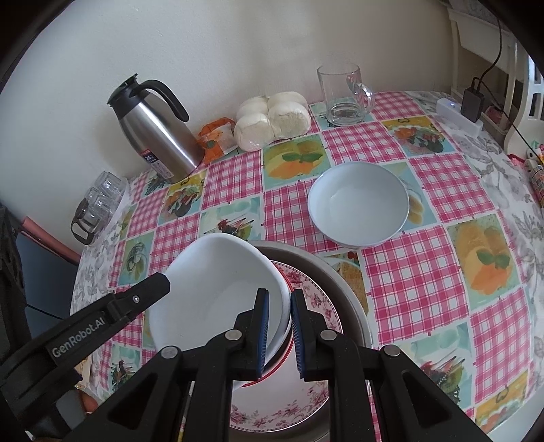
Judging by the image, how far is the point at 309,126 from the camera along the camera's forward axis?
1.169 feet

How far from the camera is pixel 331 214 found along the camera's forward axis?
9.53 inches

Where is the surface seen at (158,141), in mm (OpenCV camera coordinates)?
(-244, -205, 353)

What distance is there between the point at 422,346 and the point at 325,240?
0.590ft

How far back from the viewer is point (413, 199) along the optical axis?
0.24m

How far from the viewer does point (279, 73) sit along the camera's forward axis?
1.257 feet

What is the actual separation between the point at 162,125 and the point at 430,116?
566 mm

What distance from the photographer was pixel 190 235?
34.8 cm

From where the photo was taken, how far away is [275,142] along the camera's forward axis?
1.264 ft

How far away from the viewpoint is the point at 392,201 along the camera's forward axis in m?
0.21

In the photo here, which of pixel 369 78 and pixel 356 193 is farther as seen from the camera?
pixel 369 78

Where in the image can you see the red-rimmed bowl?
(287, 354)

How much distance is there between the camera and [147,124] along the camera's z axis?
0.32 m

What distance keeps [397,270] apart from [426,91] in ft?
1.67

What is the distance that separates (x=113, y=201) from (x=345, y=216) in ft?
2.19

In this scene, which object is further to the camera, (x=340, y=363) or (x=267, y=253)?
(x=267, y=253)

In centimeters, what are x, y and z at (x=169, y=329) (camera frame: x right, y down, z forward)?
(-8.1, 6.9, 13.5)

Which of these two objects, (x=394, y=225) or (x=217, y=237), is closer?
(x=217, y=237)
